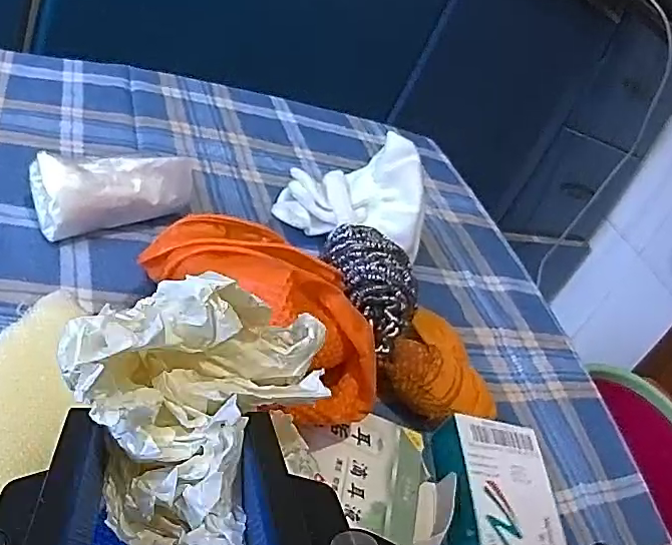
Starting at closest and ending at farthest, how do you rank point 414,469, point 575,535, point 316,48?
point 414,469, point 575,535, point 316,48

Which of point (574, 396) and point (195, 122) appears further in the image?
point (195, 122)

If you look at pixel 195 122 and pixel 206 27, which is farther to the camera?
pixel 206 27

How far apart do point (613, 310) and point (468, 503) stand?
1.278 metres

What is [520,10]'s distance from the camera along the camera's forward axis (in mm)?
768

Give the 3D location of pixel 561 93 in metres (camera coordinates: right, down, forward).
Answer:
(0.379, -0.280, 0.936)

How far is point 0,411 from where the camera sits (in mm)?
155

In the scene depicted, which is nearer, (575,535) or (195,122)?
(575,535)

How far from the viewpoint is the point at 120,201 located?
257 mm

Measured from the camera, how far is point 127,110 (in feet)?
1.151

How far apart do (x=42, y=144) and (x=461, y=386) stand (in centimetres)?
23.8

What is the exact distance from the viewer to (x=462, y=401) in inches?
10.36

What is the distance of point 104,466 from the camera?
10.6 centimetres

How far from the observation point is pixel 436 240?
0.398 m

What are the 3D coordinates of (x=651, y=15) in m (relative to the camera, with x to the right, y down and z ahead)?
(0.564, -0.417, 0.894)

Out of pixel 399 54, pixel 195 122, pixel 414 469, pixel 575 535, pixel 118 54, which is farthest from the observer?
pixel 399 54

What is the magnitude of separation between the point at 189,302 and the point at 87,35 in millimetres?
515

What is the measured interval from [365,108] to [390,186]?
1.561 feet

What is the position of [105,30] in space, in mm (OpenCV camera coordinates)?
(-211, -235, 531)

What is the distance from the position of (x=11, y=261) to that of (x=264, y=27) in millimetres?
469

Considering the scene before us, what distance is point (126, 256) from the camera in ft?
0.850

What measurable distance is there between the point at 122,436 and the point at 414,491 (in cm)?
12.8

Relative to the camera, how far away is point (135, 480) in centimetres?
10.8
